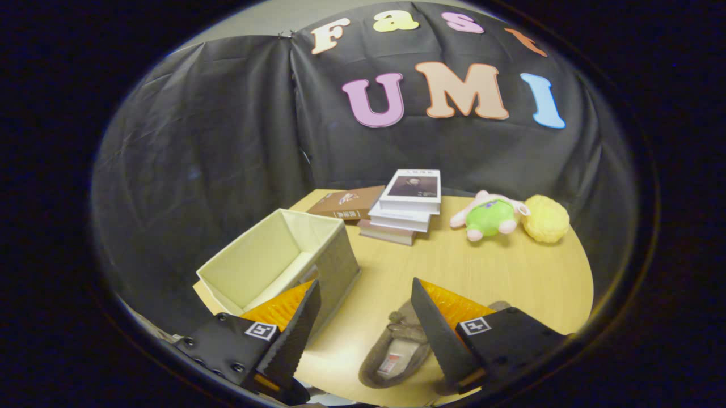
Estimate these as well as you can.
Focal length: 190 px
Q1. Estimate the camera's range to the spot at pixel column 370, row 153.
A1. Somewhere near 92.2 centimetres.

Q2. what depth is the spot at pixel column 323, row 87 at
A2. 78.1 centimetres from the camera.

Q3. Estimate depth: the spot at pixel column 473, row 311.
A3. 8.0 centimetres.

Q4. Tell me how far into the scene the spot at pixel column 357, row 290 sits, measured from the camera.
A4. It's about 35.8 centimetres away.

